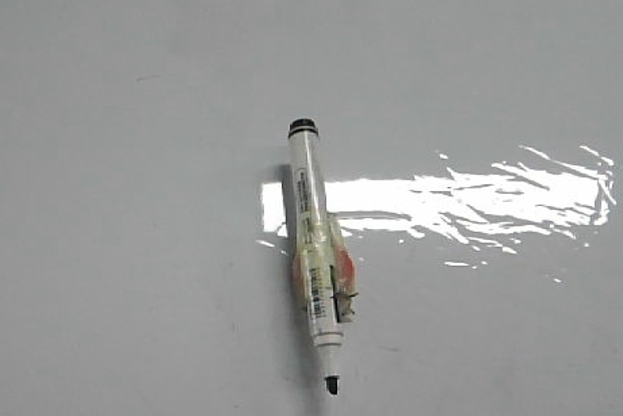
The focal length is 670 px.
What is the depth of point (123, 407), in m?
0.31
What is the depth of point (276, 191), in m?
0.35
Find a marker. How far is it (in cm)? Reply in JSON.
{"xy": [324, 271], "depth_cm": 30.6}
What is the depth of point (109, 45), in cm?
37.6
